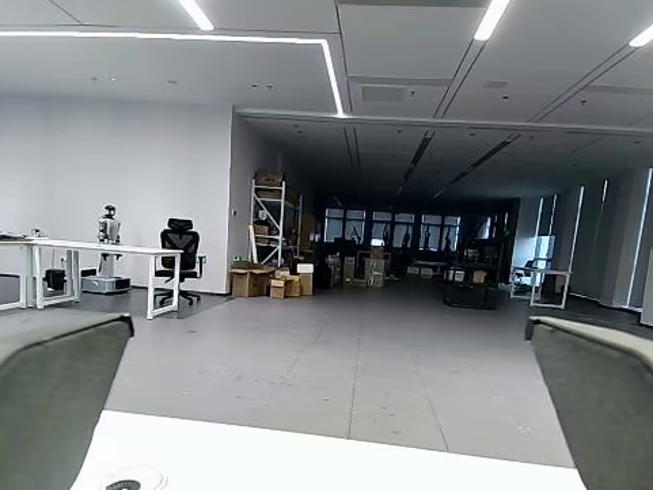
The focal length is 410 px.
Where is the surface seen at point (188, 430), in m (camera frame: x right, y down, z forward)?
(-0.164, 0.219, 0.466)

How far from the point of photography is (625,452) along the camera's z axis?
0.06m

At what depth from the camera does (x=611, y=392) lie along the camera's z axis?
6.6 cm

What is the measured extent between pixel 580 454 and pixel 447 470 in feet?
1.31

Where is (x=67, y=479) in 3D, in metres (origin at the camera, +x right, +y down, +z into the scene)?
(-0.048, 0.044, 0.073)

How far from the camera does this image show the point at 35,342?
6.4 centimetres

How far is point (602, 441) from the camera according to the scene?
0.07 metres

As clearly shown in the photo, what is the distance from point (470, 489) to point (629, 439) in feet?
1.29

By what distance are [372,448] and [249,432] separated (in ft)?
0.49

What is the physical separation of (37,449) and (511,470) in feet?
1.57

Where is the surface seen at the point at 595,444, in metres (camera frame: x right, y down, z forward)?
(0.048, 0.036, 0.070)

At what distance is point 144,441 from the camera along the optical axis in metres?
0.44

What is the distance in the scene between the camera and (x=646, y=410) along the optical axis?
58 millimetres

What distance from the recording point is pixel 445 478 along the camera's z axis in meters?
0.40

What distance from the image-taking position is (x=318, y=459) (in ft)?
1.38

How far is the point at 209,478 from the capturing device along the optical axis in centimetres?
37.7
